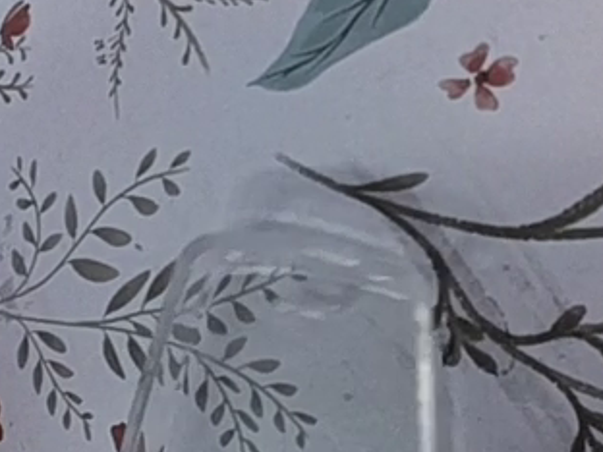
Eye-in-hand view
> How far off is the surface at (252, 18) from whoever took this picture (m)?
about 0.117 metres
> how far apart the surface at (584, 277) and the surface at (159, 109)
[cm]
about 8.2 centimetres
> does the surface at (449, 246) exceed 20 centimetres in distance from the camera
no
